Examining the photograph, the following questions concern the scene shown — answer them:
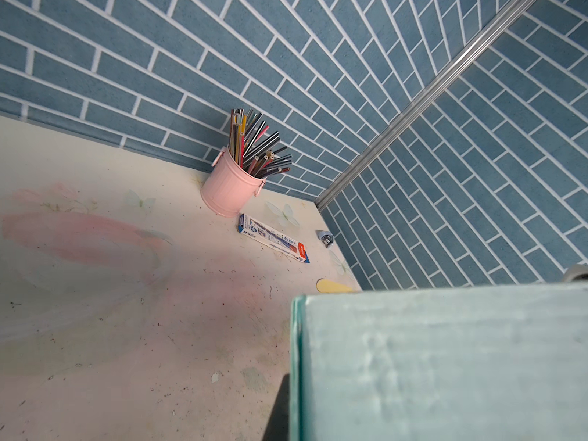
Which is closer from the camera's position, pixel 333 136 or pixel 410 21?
pixel 410 21

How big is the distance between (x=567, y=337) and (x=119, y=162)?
0.553 m

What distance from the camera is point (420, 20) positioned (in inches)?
22.92

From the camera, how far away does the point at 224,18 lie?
0.422 metres

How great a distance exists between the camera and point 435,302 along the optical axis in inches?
2.53

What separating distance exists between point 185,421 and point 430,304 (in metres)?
0.335

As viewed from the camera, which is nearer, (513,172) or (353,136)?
(513,172)

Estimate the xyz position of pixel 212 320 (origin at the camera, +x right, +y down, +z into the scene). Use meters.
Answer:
(-0.126, 0.145, 0.377)

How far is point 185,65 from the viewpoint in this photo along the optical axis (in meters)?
0.447

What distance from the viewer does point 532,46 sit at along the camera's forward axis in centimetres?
62.4

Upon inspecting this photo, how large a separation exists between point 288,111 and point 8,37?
43.6cm

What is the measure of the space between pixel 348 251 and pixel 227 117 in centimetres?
57.9

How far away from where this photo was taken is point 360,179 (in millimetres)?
898

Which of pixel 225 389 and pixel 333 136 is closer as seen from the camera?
pixel 225 389

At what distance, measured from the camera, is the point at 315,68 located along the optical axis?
0.555 m

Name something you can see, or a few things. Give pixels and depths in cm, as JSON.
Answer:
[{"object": "box", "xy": [473, 363], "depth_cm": 5.5}]

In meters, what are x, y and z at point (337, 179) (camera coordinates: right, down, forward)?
(0.162, -0.136, 0.927)

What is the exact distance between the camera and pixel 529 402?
2.00 inches
